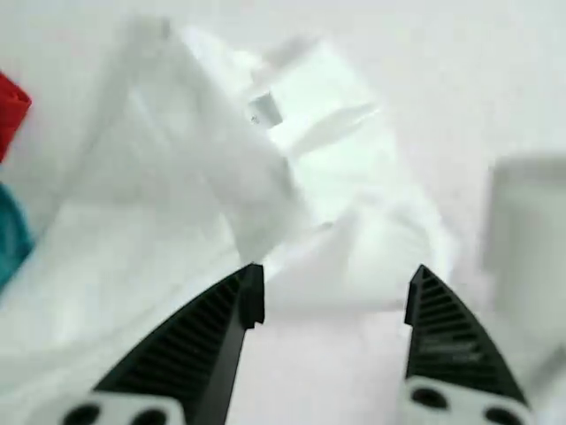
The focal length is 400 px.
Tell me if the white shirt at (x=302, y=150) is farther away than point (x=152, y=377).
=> yep
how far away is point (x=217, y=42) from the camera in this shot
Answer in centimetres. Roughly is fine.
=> It's about 24cm away.
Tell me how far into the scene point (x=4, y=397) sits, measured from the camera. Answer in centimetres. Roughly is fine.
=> Estimated at 23cm.
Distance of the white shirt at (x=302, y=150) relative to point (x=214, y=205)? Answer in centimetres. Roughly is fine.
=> roughly 6cm
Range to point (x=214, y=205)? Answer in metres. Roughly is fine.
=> About 0.24m.
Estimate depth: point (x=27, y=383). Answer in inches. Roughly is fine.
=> Somewhere near 9in.
